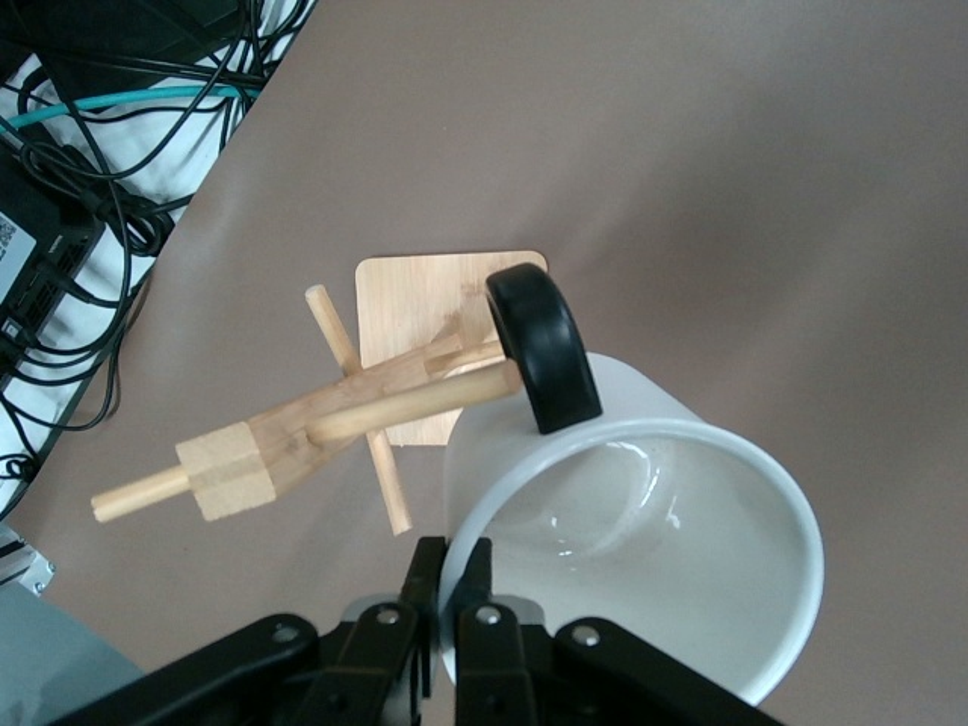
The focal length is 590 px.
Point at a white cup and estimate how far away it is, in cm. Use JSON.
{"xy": [643, 518], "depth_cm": 22.0}
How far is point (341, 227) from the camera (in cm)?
50.3
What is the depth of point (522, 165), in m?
0.475
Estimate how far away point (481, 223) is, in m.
0.486
